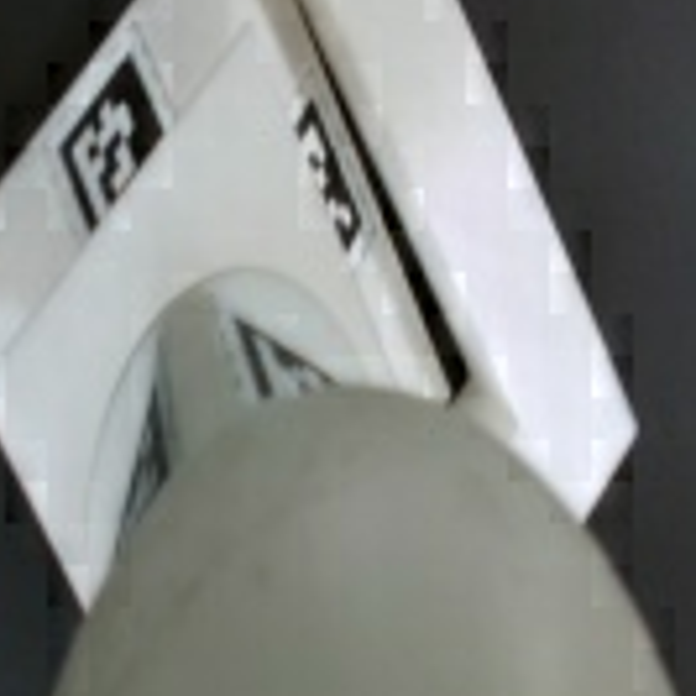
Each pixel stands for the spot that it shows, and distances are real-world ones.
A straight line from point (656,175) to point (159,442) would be 16cm long.
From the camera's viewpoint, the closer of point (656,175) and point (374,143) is point (374,143).
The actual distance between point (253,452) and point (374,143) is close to 12cm.
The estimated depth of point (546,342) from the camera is 18cm.
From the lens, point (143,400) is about 10cm away.
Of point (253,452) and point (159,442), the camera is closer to point (253,452).
